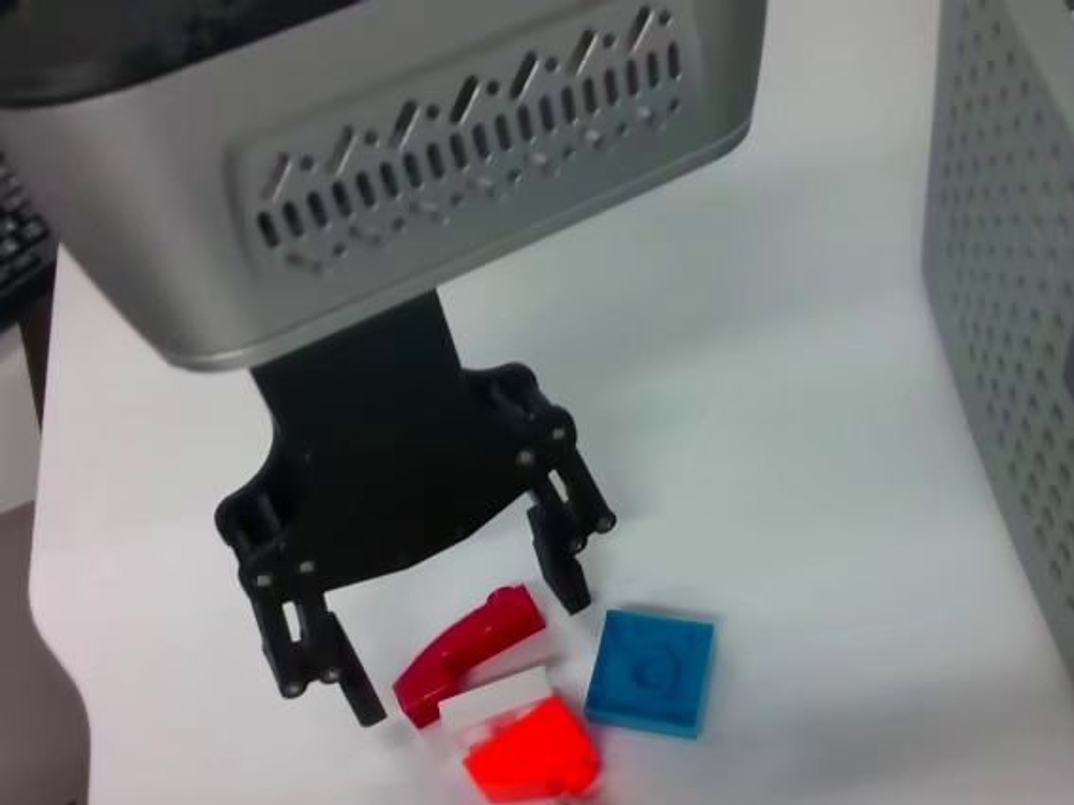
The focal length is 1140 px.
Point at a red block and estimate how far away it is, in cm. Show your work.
Pixel: (506, 620)
Endpoints: (401, 708), (530, 597)
Size in the image = sqrt((530 - 401)**2 + (708 - 597)**2) = 170 px
Physical size ~ 4.7 cm
Depth = focal length * physical size / size in the image = 1140 * 4.7 / 170 = 31.5 cm
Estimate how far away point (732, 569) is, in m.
0.342
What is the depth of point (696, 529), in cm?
35.1
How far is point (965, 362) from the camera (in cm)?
33.4
